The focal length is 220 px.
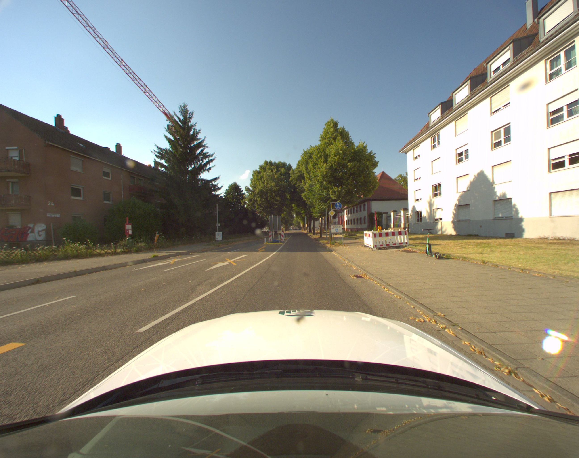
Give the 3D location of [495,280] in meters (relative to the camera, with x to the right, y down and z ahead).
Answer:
(5.14, 1.31, 5.52)

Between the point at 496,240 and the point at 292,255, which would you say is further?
the point at 496,240

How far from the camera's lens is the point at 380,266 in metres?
8.13

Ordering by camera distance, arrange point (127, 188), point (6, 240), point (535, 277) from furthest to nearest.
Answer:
point (127, 188) > point (6, 240) > point (535, 277)

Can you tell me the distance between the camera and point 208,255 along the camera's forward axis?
12.9 meters

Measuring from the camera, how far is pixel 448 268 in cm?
716

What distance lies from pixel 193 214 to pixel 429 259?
25113 mm

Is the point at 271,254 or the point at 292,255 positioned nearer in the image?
the point at 292,255

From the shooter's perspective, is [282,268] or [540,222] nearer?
[282,268]

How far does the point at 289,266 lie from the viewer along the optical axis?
9.03 metres

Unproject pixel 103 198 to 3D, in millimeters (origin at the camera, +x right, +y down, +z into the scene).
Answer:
(-21482, -3251, 24437)

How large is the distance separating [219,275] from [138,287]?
217cm

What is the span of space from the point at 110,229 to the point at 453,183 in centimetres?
3444

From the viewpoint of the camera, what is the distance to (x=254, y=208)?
142 feet

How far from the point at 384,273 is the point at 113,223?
1025 inches

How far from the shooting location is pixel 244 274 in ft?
24.2

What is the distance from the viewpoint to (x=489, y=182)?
57.1 feet

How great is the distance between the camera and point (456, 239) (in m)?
16.4

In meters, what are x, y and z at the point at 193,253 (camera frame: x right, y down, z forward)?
(-6.64, 1.72, 14.37)

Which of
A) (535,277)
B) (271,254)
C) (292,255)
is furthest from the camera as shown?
(271,254)

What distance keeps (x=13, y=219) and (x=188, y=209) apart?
13957 millimetres

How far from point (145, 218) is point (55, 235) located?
22.6 feet

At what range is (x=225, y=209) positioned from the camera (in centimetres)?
5040
